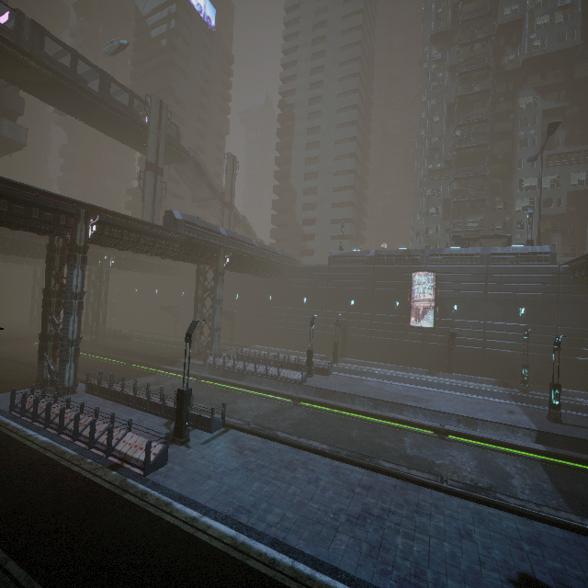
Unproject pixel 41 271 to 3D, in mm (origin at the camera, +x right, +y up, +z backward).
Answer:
(-39593, 3534, -46156)

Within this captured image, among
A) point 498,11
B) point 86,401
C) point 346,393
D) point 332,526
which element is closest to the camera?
point 332,526

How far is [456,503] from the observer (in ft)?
34.3

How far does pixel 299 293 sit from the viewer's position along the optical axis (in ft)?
136

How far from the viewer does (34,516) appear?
8.70 meters

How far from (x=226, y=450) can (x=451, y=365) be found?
2794 centimetres

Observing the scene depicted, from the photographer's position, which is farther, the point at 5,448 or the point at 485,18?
the point at 485,18

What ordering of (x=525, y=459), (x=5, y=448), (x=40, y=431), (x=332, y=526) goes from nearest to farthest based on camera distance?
(x=332, y=526), (x=5, y=448), (x=40, y=431), (x=525, y=459)

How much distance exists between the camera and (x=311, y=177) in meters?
57.7

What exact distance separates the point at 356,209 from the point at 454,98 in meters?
22.8

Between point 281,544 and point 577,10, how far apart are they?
64.7 metres

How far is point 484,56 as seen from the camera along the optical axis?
43906mm

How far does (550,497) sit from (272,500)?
12.5 metres

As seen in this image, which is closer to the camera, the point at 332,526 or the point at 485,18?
the point at 332,526

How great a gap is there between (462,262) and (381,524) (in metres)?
30.8

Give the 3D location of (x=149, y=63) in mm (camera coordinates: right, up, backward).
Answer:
(-28009, 44547, -56906)

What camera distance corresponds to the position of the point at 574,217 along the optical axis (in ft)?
141

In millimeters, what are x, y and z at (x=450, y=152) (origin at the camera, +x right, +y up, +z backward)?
(24160, 21751, -45344)

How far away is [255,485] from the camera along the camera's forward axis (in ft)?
35.3

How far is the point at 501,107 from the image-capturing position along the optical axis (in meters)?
44.0

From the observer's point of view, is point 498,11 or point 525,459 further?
point 498,11

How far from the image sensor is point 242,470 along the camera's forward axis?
11.6 meters

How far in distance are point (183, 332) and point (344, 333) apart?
28.9 m
